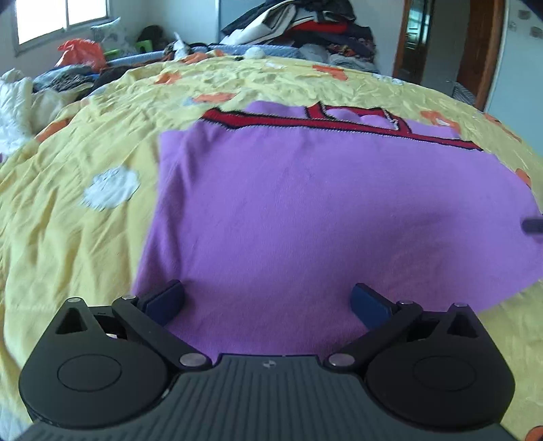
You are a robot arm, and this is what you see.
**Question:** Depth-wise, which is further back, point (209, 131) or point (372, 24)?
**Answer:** point (372, 24)

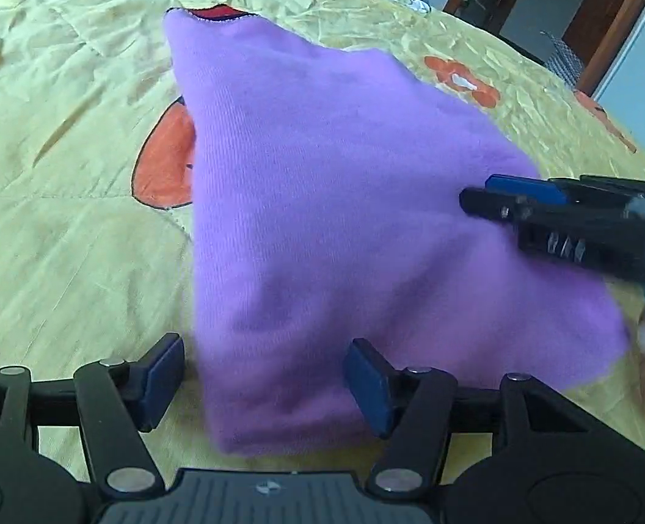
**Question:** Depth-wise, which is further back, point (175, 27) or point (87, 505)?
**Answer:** point (175, 27)

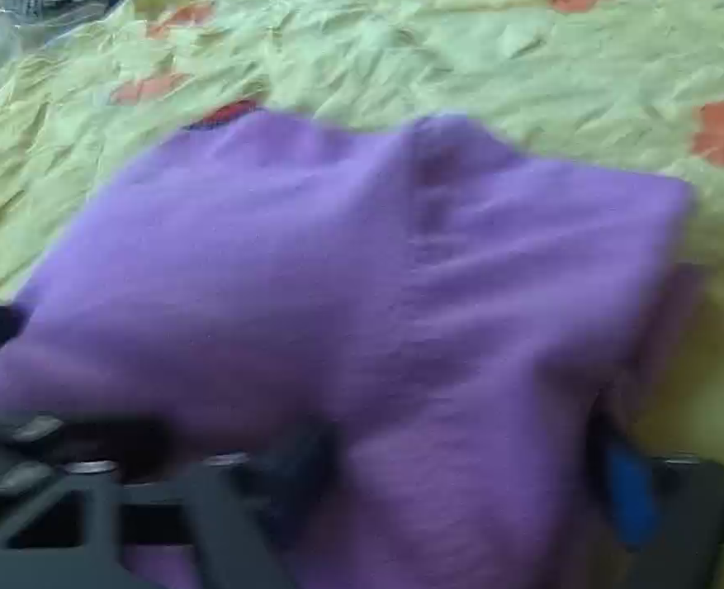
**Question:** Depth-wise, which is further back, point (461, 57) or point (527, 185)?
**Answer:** point (461, 57)

